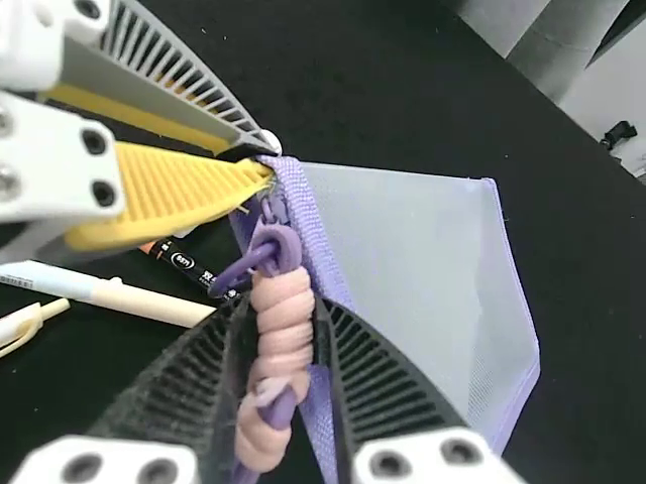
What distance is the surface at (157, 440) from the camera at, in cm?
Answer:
8.0
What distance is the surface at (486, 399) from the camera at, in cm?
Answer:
26.5
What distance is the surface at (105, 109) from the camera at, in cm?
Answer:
12.4
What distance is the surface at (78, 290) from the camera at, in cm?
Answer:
21.0
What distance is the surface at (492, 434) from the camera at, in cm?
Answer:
25.5
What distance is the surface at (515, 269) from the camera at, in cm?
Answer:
31.0
